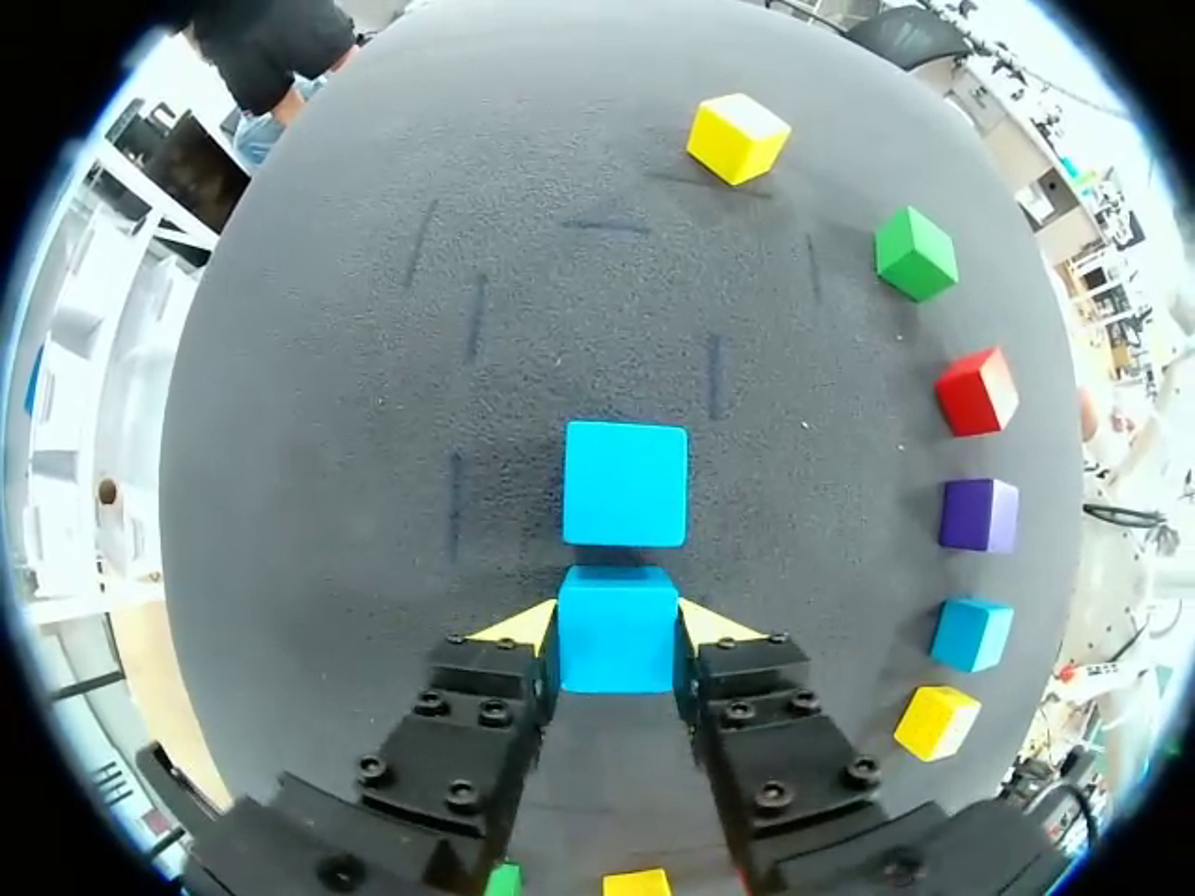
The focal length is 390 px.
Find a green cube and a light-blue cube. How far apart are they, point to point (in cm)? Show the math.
Green cube: at (915, 251), depth ≈ 11.1 cm
Light-blue cube: at (624, 467), depth ≈ 9.5 cm
Gap across the image ≈ 15.1 cm
Depth gap = 11.1 − 9.5 = 1.6 cm
Total distance = √(gap across the image² + depth gap²) = √(15.1² + 1.6²) = 15.2 cm
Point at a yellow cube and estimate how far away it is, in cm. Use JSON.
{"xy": [736, 139], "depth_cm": 11.4}
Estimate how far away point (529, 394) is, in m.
0.125
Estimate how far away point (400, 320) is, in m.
0.124
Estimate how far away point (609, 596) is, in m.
0.092
